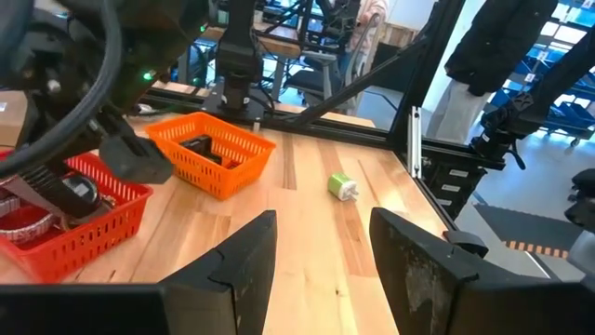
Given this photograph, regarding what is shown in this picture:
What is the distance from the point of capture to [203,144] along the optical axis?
0.456m

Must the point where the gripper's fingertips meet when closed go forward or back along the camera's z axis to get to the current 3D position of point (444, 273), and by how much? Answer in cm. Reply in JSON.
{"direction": "back", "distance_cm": 4.7}

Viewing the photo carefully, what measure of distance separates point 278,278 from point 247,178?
160 millimetres

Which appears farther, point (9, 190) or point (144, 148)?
point (9, 190)

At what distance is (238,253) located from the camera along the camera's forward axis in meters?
0.070

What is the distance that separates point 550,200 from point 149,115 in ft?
11.275

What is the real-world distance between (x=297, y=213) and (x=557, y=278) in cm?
213.9

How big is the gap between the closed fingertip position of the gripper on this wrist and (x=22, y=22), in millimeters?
209

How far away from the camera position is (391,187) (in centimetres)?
53.4

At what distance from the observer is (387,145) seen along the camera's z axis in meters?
0.677

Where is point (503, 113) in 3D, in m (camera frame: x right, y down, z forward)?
(0.456, -0.128, 0.666)

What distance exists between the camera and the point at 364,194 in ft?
1.614

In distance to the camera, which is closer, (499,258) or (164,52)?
(164,52)

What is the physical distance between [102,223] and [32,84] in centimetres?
12.9

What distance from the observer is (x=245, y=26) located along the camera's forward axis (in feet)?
1.688

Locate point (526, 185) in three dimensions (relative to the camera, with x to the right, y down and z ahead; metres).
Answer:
(2.248, 0.152, 2.948)

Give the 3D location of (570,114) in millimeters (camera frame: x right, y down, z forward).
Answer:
(3872, -791, 4256)

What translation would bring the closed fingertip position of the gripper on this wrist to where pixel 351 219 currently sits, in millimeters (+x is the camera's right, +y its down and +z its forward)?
(64, 50, 316)

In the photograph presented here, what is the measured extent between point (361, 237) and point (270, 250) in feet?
1.071

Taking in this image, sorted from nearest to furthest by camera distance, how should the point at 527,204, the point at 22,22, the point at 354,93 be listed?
the point at 22,22 → the point at 354,93 → the point at 527,204

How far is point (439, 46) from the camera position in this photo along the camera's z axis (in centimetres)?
57.5

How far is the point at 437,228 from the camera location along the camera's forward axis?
1.476ft

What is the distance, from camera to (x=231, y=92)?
0.599 meters

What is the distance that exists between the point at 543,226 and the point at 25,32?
9.829ft

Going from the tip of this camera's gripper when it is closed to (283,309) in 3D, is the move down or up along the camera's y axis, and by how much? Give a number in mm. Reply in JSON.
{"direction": "down", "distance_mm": 110}

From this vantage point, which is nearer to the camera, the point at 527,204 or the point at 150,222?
the point at 150,222

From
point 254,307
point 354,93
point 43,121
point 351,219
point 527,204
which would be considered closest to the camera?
point 254,307
